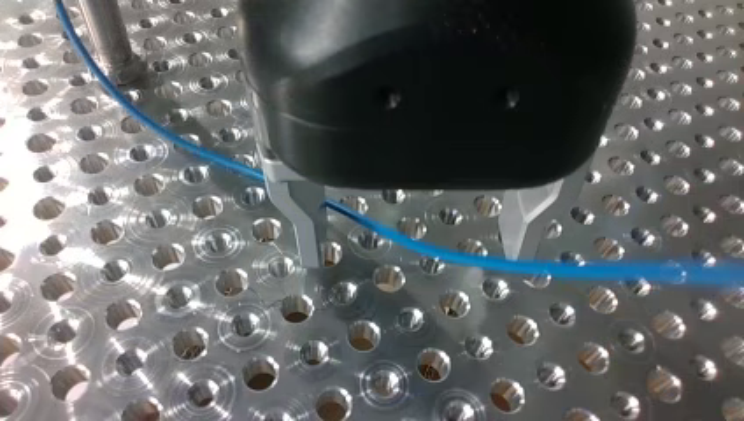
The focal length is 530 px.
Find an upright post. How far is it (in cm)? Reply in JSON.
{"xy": [109, 34], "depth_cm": 17.7}
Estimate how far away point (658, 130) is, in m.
0.21
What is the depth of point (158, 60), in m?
0.20
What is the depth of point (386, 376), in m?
0.14
